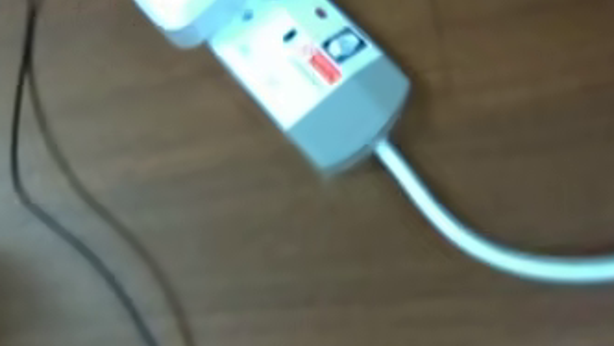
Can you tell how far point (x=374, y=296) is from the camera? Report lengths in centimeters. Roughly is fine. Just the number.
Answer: 31
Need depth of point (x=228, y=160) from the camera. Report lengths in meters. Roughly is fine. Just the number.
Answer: 0.34
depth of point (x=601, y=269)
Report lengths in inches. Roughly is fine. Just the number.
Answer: 12
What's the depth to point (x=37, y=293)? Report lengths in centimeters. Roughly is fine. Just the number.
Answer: 34
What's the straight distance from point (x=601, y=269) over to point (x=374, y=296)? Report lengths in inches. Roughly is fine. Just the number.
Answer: 4
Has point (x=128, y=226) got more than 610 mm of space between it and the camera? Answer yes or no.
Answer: No.
